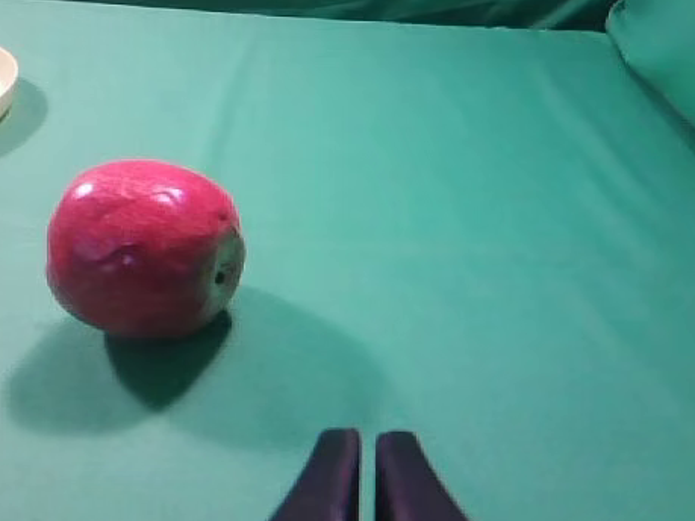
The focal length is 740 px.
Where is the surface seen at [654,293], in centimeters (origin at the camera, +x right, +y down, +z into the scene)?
(15.7, 1.7, 37.8)

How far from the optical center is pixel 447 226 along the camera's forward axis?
0.421 metres

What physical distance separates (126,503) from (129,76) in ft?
1.272

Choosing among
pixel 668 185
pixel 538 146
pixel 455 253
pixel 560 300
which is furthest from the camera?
pixel 538 146

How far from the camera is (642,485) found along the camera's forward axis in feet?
0.928

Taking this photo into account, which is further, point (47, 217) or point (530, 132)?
point (530, 132)

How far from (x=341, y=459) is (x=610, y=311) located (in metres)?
0.292

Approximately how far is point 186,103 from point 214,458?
31.9cm

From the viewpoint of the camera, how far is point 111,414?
0.306 meters

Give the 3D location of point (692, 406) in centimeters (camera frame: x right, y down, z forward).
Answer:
(14.7, 6.2, 31.6)

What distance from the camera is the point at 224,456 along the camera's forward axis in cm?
28.9

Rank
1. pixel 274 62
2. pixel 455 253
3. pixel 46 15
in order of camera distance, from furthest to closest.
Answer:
pixel 46 15, pixel 274 62, pixel 455 253

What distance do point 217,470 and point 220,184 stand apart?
0.212 metres

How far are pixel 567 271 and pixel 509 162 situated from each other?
116 mm

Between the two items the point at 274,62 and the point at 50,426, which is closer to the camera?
the point at 50,426

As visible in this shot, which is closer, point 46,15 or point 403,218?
point 403,218

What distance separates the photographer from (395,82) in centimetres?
58.0

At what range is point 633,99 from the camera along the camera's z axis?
56.3cm

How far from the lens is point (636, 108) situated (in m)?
0.551

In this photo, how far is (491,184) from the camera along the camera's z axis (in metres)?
0.460

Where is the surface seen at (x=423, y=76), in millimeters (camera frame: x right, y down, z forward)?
(60, -145, 589)

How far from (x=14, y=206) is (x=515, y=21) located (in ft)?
1.632

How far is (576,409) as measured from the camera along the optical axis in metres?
0.313
